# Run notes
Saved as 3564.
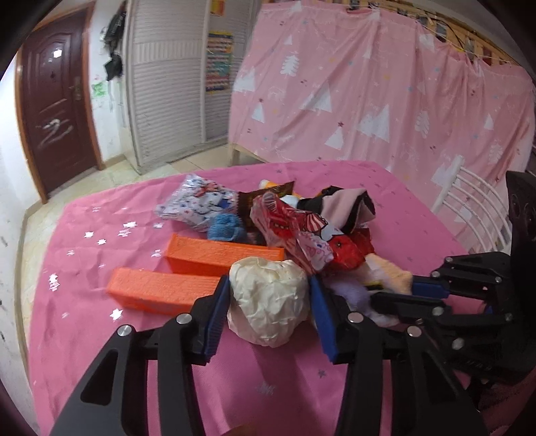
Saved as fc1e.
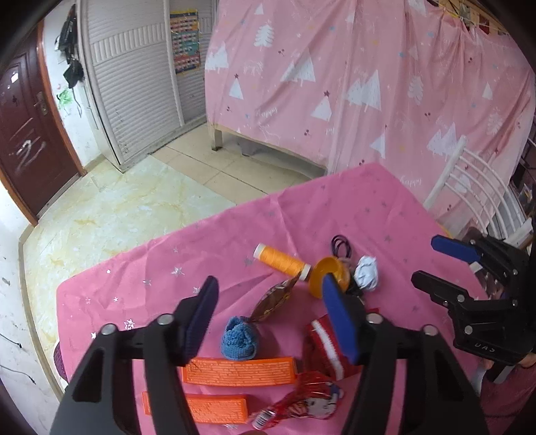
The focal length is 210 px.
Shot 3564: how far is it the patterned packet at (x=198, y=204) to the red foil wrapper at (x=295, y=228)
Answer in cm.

10.4 centimeters or so.

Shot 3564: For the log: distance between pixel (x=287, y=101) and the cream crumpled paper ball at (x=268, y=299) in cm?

Somewhere around 135.8 centimeters.

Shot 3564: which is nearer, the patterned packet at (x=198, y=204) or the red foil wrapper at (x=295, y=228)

The red foil wrapper is closer to the camera.

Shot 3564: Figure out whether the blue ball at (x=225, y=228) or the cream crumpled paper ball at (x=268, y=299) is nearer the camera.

It's the cream crumpled paper ball.

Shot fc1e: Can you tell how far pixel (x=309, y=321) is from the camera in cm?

Approximately 17.8 centimeters.

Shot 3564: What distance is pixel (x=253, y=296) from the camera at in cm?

Roughly 10.4 centimeters from the viewpoint.

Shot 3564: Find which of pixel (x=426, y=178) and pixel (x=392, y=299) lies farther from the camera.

Pixel (x=426, y=178) lies farther out.

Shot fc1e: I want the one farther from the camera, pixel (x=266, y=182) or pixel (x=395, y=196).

Pixel (x=266, y=182) sits farther back.

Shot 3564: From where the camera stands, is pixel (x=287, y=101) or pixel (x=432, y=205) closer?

Pixel (x=432, y=205) is nearer the lens.

